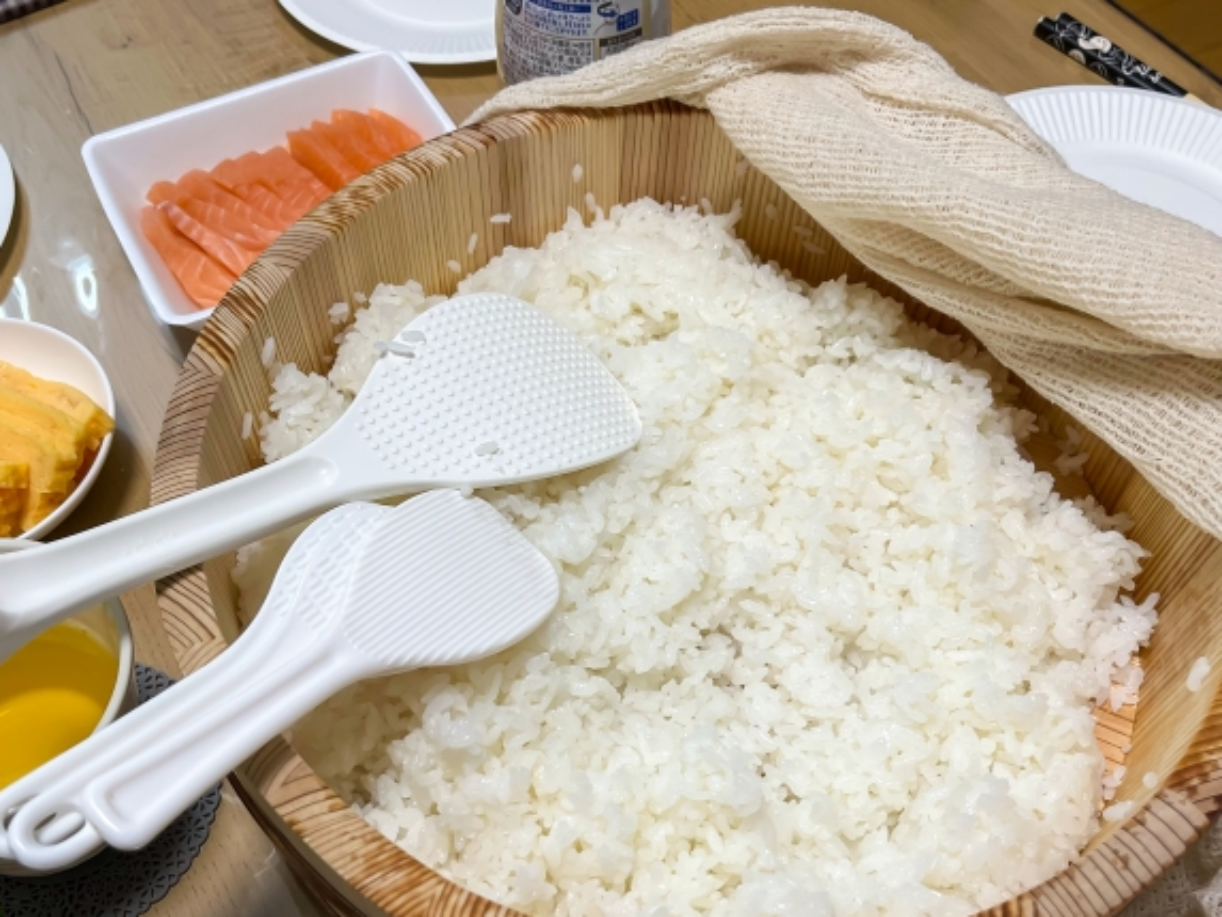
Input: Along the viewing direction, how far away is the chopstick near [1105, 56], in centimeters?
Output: 62.7 cm.
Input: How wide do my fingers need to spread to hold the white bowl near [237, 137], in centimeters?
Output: 10.1 cm.
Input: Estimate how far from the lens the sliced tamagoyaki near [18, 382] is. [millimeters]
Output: 495 mm.
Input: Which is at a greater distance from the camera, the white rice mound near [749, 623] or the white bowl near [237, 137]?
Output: The white bowl.
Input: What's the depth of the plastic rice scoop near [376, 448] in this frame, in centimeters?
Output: 40.6 cm.
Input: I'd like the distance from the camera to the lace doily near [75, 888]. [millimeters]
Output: 407 mm.
